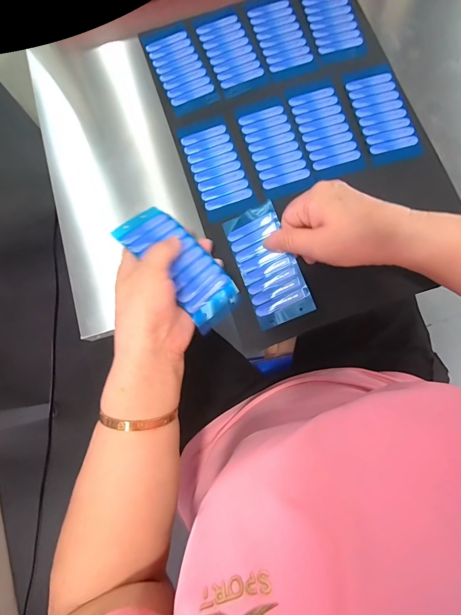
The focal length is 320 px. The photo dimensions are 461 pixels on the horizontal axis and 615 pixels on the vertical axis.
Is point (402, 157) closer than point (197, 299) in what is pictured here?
No

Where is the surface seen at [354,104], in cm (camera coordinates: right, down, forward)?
(13.7, -22.4, 35.5)

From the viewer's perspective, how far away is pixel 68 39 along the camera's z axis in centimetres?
52.2

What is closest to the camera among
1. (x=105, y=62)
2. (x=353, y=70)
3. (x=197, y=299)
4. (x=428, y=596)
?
(x=428, y=596)

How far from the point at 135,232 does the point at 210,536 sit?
23.6 cm

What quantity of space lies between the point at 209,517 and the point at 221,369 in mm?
262

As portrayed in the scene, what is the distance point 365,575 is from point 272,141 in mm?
368

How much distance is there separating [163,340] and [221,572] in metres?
0.144

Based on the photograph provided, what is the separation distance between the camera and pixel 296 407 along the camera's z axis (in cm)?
33.4

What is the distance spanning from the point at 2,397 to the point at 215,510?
3.195ft

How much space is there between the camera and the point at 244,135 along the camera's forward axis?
35.4cm

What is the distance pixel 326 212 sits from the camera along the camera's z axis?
0.256m

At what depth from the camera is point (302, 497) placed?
0.623ft

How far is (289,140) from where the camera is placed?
351 mm

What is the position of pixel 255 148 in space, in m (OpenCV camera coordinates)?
(0.027, -0.173, 0.351)

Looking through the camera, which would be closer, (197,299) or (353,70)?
(197,299)

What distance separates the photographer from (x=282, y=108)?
1.175 feet

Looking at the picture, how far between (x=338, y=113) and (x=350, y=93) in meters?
0.028

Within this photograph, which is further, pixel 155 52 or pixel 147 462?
pixel 155 52

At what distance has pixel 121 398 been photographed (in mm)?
237

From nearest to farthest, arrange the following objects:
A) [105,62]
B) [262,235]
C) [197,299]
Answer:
[197,299] < [262,235] < [105,62]

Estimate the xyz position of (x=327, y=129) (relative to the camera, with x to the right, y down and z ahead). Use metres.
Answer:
(0.106, -0.195, 0.353)

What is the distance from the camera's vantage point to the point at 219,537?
0.590ft
